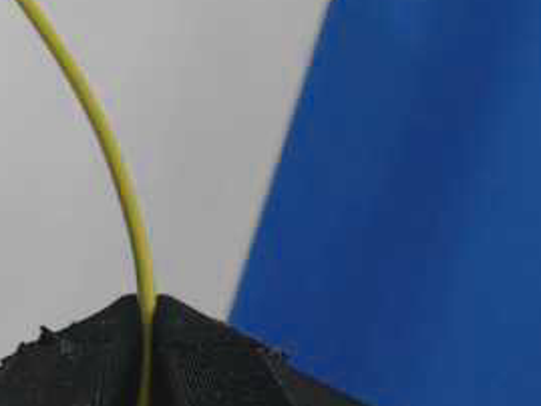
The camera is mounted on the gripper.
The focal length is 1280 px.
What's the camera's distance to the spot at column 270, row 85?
around 291 mm
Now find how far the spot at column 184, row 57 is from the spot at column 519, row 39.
around 91 mm
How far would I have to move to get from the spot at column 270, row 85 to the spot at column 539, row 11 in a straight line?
around 80 mm
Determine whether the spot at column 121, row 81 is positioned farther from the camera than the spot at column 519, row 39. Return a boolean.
false
